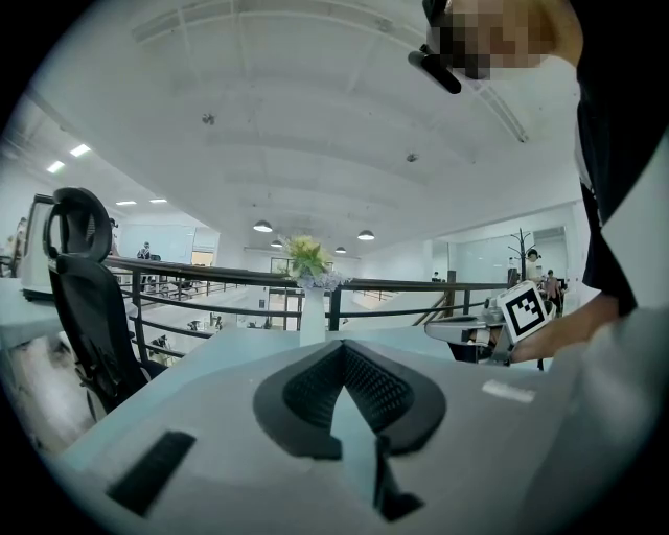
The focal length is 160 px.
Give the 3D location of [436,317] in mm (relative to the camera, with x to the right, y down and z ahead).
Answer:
(2153, 1143, 3071)

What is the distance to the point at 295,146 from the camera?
9.194 feet

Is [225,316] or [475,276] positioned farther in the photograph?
[225,316]

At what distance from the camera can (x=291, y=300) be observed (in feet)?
24.407

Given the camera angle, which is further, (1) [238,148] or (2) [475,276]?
(2) [475,276]

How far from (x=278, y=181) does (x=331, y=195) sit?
1.578 metres

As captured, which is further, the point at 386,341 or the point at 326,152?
the point at 326,152

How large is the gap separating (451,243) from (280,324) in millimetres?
7318

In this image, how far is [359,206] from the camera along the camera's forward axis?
16.166ft

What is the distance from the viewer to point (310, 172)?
362.6 cm

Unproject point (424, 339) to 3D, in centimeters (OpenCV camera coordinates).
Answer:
(42.1, 36.1, 67.6)

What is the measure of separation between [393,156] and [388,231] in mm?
2973

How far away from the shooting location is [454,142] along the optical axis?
2.121 m

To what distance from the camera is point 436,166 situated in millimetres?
2927

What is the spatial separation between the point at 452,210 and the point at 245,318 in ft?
26.843

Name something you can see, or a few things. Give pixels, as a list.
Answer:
- black office chair (84, 304)

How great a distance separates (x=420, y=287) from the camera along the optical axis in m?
1.183

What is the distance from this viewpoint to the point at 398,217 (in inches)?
197.93
